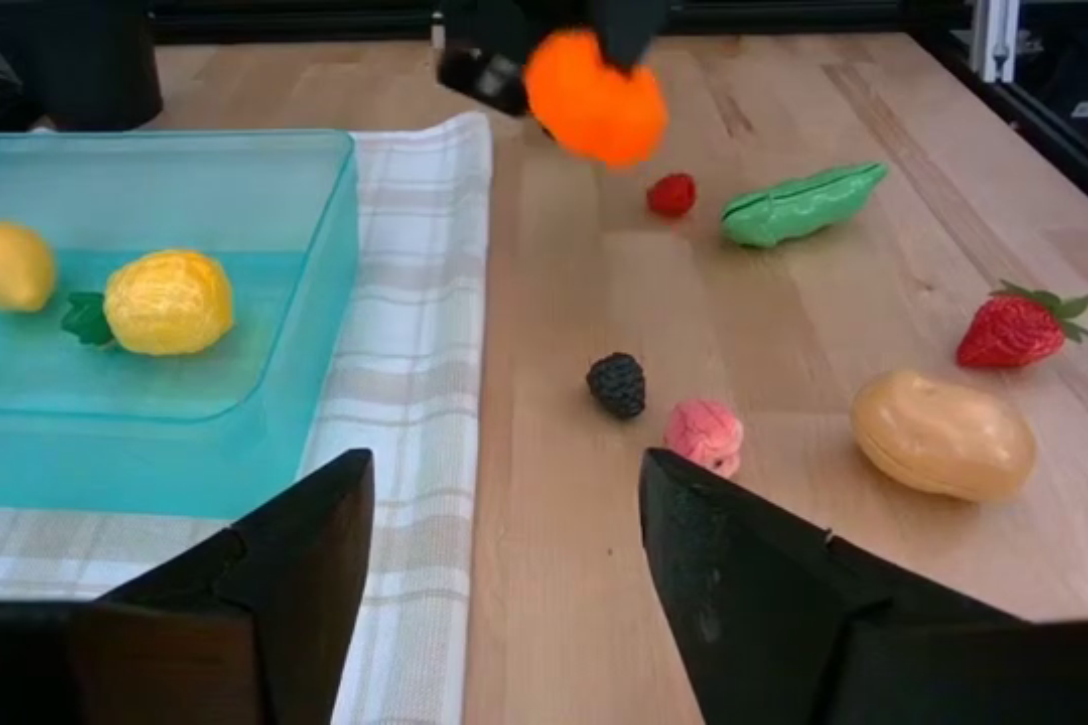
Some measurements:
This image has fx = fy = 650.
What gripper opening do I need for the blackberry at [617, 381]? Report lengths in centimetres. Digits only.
2.2
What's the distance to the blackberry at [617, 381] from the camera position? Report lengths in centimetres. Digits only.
26.3
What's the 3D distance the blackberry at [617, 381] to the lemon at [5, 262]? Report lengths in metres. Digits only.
0.288
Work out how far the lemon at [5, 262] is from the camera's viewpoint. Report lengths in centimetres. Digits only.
30.7
